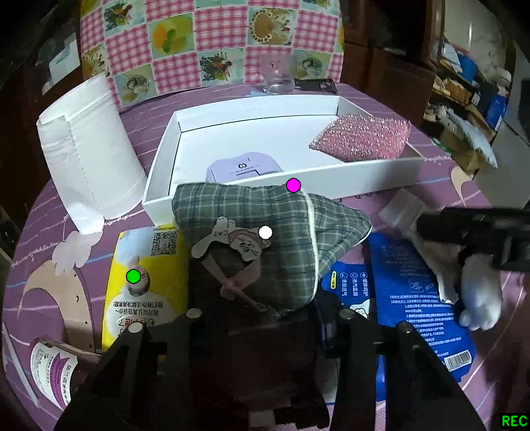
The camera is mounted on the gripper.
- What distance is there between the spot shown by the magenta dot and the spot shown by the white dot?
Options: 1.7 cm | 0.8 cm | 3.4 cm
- 3.4 cm
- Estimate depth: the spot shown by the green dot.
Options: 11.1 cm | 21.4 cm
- 11.1 cm
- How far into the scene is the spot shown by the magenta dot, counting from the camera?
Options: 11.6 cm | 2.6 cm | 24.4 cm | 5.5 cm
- 11.6 cm
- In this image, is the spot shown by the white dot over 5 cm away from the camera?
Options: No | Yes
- Yes
